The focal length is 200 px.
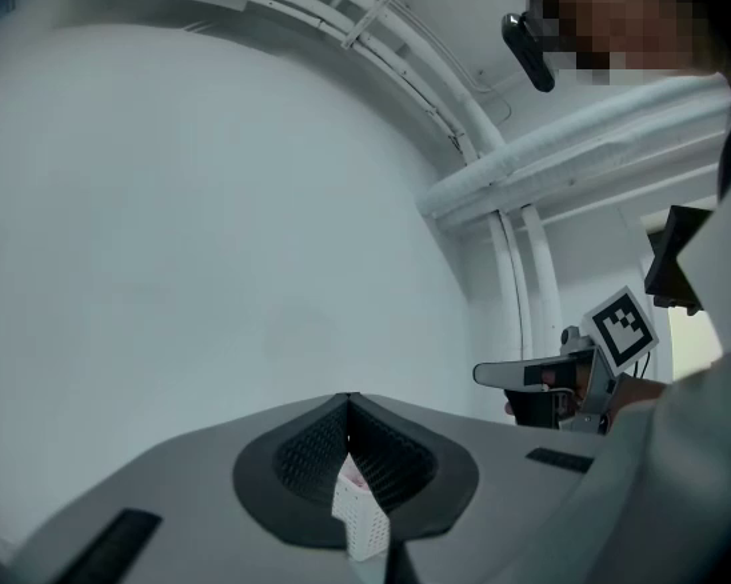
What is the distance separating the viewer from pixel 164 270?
0.329 metres

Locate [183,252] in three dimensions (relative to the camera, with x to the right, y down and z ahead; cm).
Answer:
(-42.6, -9.6, 36.4)

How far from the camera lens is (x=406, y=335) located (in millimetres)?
805

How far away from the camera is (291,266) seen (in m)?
0.548

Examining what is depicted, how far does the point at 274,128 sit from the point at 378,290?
0.730 meters

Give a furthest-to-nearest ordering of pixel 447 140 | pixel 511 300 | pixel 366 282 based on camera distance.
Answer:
pixel 447 140, pixel 511 300, pixel 366 282

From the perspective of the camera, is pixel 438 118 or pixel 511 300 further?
pixel 438 118

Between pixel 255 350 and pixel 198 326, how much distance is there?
0.148 meters

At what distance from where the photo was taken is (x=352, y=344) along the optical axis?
630mm

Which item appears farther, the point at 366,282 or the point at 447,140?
the point at 447,140

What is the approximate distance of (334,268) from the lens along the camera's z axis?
2.102 ft

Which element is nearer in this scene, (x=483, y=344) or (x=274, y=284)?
(x=274, y=284)

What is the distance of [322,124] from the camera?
2.422ft

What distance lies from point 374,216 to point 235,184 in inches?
21.06

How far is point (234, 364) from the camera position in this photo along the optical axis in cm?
40.0

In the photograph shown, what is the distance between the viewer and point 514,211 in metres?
0.947

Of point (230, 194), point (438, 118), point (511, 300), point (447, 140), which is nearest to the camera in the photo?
point (230, 194)

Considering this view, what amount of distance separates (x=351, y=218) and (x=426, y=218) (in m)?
0.565

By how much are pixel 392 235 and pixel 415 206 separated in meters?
0.331

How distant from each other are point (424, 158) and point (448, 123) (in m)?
0.302

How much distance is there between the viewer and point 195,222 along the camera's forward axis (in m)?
0.390

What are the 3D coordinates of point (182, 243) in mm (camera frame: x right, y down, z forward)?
(-433, -120, 363)

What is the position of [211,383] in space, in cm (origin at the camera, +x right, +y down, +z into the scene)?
(-34.7, 21.0, 35.9)
